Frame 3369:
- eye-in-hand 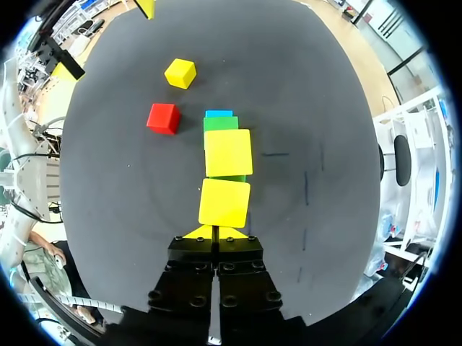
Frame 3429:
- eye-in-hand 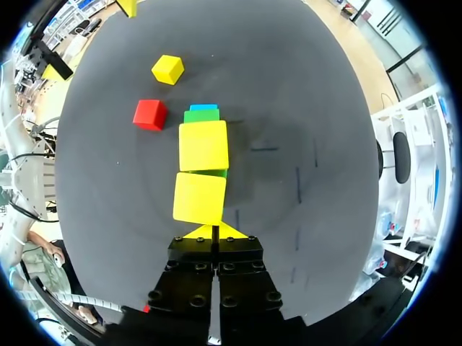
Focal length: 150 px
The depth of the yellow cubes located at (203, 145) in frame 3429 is 91 mm.
